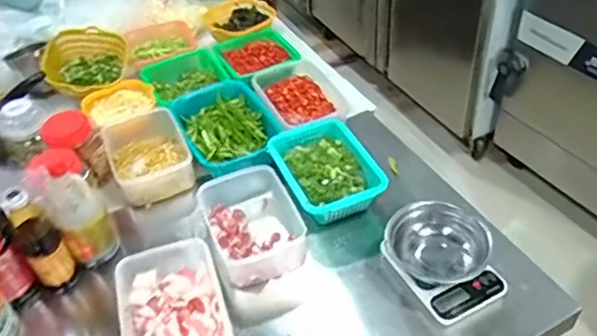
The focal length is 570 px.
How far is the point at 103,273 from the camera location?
1022mm

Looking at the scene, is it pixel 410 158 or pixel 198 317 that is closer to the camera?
pixel 198 317

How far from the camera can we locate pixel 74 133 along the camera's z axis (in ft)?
3.459

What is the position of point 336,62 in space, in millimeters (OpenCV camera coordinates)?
(181, -506, 2719)

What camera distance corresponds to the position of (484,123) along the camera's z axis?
6.679 feet

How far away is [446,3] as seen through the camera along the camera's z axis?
1901mm

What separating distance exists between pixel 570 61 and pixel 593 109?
0.503 feet

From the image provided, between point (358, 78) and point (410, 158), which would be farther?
point (358, 78)

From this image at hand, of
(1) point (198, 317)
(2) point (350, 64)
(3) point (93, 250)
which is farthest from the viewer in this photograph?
(2) point (350, 64)

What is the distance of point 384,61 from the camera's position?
235.7 centimetres

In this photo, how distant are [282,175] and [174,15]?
0.664 metres

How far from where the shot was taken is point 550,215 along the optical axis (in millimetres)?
1994

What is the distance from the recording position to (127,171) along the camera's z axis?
1125 mm

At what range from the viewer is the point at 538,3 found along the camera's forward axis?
164.3 centimetres

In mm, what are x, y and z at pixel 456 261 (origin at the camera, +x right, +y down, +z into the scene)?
(252, 148, 902)

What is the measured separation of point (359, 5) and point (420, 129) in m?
0.581

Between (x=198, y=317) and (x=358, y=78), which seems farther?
(x=358, y=78)

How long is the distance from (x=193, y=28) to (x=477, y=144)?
1187 mm

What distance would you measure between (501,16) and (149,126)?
1.153m

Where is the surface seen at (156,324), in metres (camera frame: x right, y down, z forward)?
(-0.216, 0.239, 0.864)

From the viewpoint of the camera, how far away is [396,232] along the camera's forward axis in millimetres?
889

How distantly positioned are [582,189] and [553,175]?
0.365ft

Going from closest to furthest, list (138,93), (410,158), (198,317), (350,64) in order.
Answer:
(198,317) → (410,158) → (138,93) → (350,64)
